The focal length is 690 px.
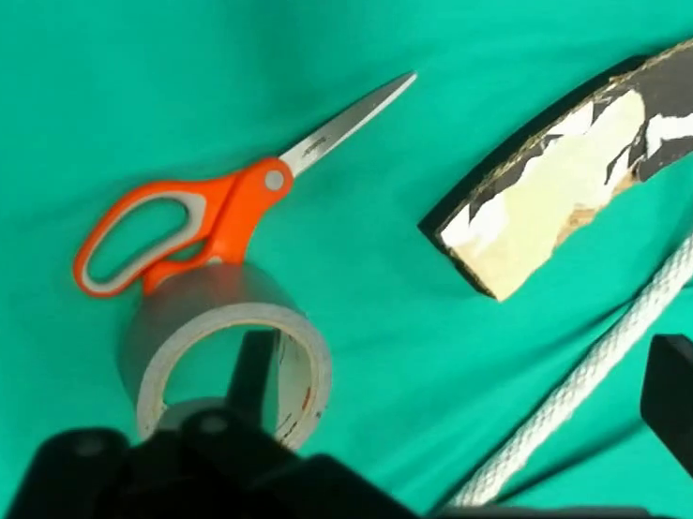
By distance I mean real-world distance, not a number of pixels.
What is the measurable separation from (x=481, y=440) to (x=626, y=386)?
116 mm

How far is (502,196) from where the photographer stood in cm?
39.1

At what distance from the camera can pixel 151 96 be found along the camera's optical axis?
32.6 centimetres

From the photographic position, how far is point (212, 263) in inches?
13.59

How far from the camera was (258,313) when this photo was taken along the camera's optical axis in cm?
30.7

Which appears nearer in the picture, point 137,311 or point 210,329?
point 210,329

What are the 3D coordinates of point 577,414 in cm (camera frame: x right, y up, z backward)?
(15.8, -10.7, -47.5)

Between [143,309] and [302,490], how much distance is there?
26.2 centimetres

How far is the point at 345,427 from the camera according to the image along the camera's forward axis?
16.26 inches

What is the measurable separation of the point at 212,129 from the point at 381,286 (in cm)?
13.0

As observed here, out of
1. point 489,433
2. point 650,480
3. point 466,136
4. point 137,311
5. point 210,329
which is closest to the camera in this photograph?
point 210,329

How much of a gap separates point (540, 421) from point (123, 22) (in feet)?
1.13

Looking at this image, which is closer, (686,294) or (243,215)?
(243,215)

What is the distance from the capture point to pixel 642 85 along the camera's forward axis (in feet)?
1.37

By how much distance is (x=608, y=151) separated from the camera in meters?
0.41

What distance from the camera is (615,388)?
1.575 feet

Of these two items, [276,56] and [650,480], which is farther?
[650,480]

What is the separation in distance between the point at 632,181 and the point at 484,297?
0.385 feet

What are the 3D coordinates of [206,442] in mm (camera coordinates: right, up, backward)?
(-22, -29, -109)

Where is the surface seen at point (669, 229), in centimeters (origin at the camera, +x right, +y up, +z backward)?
(21.3, 2.0, -45.9)

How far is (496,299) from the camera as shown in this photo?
1.326ft

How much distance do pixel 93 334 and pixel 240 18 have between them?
0.17 m

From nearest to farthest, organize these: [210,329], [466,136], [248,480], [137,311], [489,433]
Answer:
[248,480], [210,329], [137,311], [466,136], [489,433]
